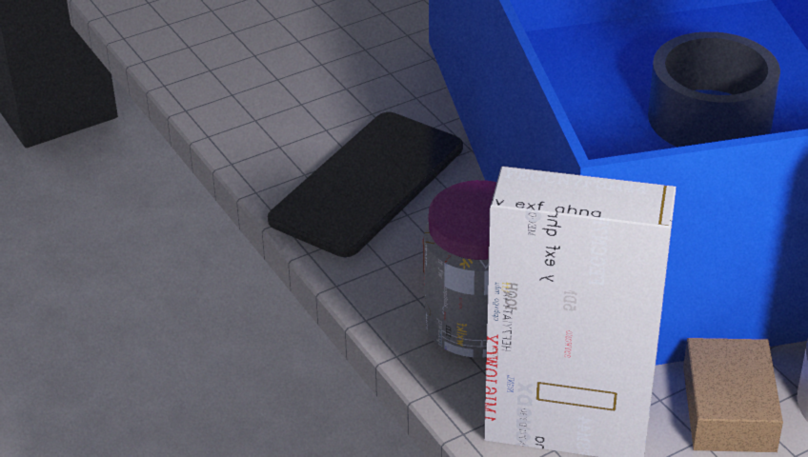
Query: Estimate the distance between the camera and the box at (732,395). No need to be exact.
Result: 39 in
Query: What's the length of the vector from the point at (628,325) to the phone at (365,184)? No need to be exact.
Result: 13 in
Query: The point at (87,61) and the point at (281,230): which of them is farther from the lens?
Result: the point at (87,61)
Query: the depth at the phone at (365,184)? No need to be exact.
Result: 47 in
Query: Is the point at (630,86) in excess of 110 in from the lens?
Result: nope
